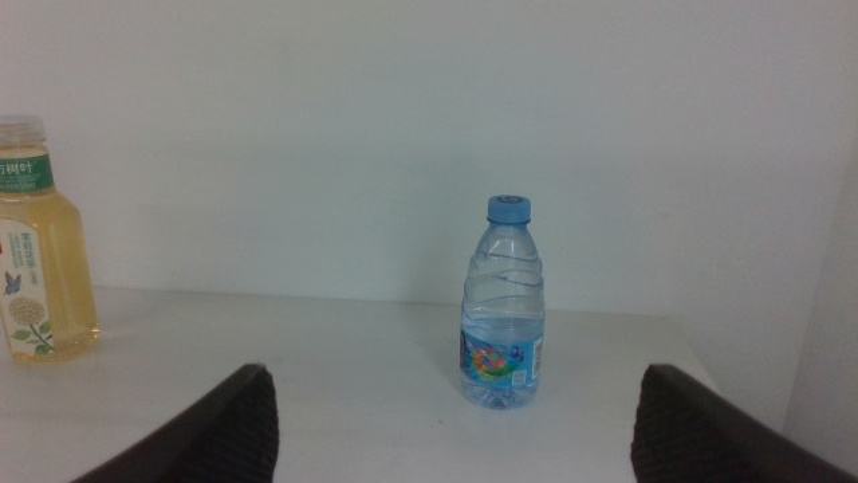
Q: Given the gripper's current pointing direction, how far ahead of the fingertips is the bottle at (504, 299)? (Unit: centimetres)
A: Approx. 31.4 cm.
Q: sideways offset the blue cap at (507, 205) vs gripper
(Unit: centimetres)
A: Right by 4.9 cm.
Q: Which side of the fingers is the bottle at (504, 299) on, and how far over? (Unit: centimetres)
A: Right by 4.9 cm.
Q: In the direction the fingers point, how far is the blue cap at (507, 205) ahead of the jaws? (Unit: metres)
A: Approx. 0.320 m.
